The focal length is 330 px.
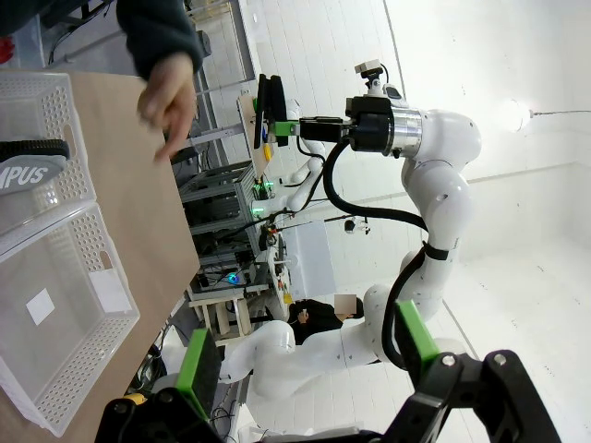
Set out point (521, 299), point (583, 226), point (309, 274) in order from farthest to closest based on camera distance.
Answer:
point (583, 226) > point (521, 299) > point (309, 274)

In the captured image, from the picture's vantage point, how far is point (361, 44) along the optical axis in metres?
3.24

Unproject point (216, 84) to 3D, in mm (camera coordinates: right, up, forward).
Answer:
(-893, 1575, 3442)

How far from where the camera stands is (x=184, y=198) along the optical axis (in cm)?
241.6

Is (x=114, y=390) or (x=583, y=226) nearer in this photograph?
(x=114, y=390)

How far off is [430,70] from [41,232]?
388.9cm

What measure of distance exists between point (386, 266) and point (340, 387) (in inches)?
71.91

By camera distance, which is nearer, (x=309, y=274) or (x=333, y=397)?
(x=309, y=274)

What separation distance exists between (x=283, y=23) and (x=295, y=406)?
390.3 centimetres

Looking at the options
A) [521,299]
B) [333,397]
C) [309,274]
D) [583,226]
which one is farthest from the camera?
[583,226]

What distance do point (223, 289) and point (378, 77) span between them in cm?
249.7

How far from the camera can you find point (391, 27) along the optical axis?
10.249 feet

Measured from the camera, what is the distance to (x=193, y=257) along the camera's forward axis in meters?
0.99

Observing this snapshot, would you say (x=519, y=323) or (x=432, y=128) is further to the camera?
(x=519, y=323)

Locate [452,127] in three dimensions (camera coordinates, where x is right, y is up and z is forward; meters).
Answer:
(0.256, 0.161, 0.495)

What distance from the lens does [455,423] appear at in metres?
2.07

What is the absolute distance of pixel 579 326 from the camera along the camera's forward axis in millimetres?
2427

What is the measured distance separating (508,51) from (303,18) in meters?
2.46

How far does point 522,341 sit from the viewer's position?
2.63 m

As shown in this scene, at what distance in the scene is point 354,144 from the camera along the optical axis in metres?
0.52

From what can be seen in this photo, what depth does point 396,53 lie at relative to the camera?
324.9 cm

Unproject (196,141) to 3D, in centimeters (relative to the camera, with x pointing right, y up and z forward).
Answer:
(-70.6, 59.2, 223.9)

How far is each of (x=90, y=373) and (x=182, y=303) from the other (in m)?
2.34
